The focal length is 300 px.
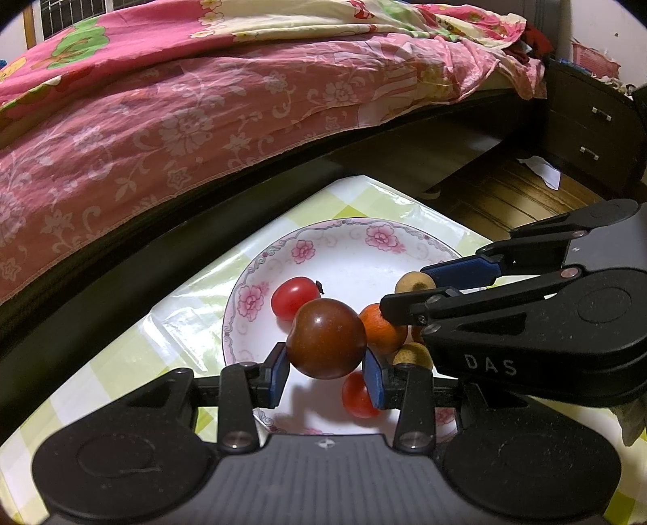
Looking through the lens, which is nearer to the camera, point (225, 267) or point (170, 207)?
point (170, 207)

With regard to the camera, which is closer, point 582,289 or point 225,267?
point 582,289

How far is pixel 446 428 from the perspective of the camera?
0.455 ft

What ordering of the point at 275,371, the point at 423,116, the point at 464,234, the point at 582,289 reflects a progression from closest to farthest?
1. the point at 582,289
2. the point at 275,371
3. the point at 464,234
4. the point at 423,116

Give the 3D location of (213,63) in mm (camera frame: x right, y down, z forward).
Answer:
(-94, -182, 191)

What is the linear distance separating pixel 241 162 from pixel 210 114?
2.11 inches

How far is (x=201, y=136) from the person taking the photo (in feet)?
0.671

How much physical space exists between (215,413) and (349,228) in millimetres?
173

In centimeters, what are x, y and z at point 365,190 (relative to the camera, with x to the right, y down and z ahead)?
(4.3, -9.5, 30.9)

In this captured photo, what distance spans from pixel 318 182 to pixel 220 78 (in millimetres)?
149

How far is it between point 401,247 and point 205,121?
0.188 m

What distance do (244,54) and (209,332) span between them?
0.245m

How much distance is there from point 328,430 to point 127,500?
14.1 cm

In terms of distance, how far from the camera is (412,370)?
0.327ft

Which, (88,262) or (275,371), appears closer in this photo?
(275,371)

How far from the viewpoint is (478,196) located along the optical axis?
2.637 ft

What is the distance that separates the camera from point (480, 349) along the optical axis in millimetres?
79

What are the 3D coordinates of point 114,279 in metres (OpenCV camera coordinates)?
(-0.167, 0.000, 0.196)

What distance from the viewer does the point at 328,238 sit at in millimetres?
241

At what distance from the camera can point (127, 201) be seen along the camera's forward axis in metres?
0.185

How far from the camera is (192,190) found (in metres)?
0.223

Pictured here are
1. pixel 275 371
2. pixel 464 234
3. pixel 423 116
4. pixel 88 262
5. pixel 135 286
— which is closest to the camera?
pixel 275 371

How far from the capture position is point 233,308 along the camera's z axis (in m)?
0.192
